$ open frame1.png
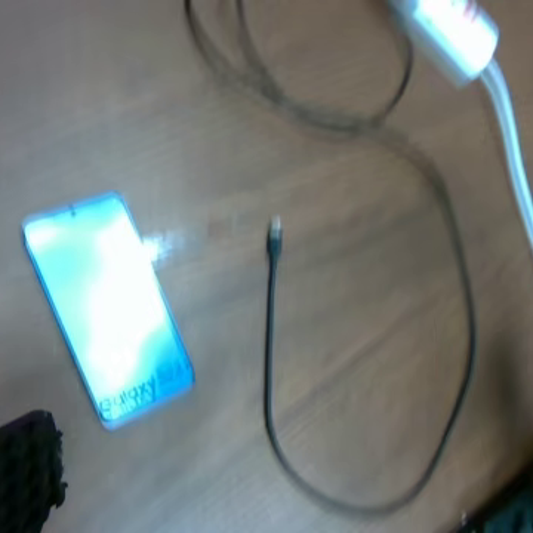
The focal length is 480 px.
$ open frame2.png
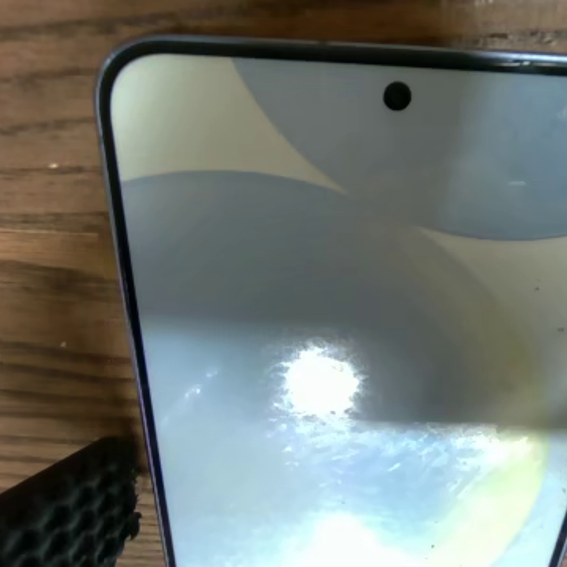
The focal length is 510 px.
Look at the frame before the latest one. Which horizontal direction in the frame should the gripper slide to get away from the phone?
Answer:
right
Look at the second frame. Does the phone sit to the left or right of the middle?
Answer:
right
